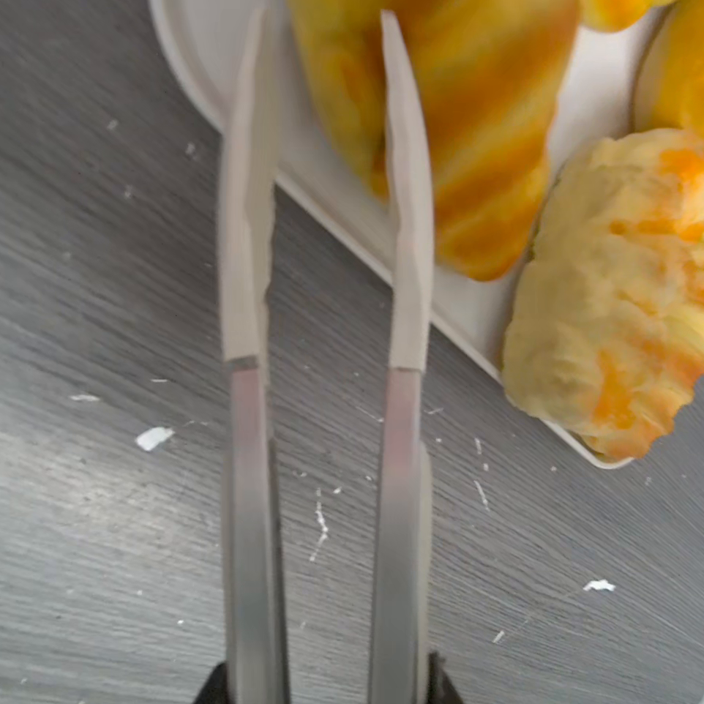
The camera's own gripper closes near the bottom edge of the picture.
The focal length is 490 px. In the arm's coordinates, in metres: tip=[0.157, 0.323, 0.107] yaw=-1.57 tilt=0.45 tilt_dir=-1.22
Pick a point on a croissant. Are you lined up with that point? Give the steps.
Croissant: pixel (456, 113)
Spot straight below the gripper: (323, 686)
Offset right in the image ≈ 0.063 m
Offset up in the image ≈ 0.106 m
Image right, in the arm's axes = (cos(yaw), sin(yaw)) = (cos(-1.57), sin(-1.57)) = (0.001, -1.000)
Image up, in the arm's axes = (-sin(yaw), cos(yaw)) = (1.000, 0.001)
Move = offset right × image right + offset up × image up = 0.063 × (0.001, -1.000) + 0.106 × (1.000, 0.001) = (0.106, -0.063) m
Goal = tip + move = (0.157, 0.323) + (0.106, -0.063) = (0.263, 0.260) m
Length of the move = √(0.106² + (-0.063)²) = 0.123 m
Lined up (within 0.02 m)? 0.123 ≥ 0.02, so no
